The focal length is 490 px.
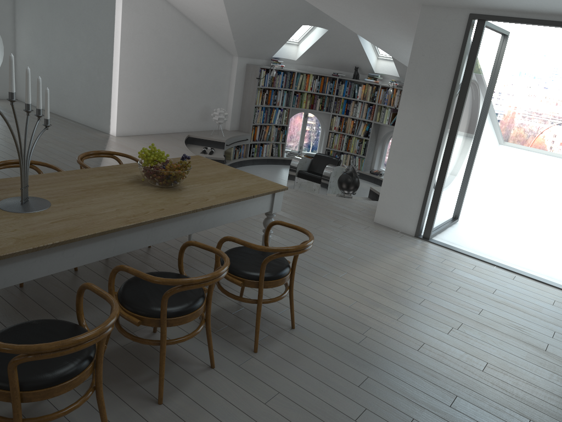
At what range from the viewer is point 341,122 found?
34.8 feet

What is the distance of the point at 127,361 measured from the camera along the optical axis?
9.17 ft

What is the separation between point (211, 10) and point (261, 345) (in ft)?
19.9

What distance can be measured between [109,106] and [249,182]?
515 centimetres

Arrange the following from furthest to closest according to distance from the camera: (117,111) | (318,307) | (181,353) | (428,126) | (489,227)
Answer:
(117,111) > (489,227) > (428,126) > (318,307) > (181,353)

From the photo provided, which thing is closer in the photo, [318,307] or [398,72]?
[318,307]

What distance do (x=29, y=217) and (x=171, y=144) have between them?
5.63 m

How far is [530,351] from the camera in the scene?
3.54 metres

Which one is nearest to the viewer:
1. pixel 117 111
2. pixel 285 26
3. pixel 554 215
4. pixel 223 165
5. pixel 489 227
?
pixel 223 165

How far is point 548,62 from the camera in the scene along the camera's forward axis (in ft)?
64.1

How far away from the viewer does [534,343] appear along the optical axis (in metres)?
3.66

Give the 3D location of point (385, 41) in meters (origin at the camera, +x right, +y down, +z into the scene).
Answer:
(1.35, -2.00, 6.30)

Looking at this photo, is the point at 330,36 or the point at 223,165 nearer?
the point at 223,165

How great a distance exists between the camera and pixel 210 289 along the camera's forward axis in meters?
2.69

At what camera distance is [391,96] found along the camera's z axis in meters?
9.96

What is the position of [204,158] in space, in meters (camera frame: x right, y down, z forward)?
(-0.67, -0.33, 4.28)

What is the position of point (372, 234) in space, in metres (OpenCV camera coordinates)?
(1.01, 0.42, 5.40)

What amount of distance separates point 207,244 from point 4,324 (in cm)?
188

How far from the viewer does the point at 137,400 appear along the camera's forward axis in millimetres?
2517

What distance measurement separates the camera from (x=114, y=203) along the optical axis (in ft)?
9.60

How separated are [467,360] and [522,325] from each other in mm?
905

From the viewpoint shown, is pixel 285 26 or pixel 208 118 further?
pixel 208 118

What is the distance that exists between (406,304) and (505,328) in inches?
30.4
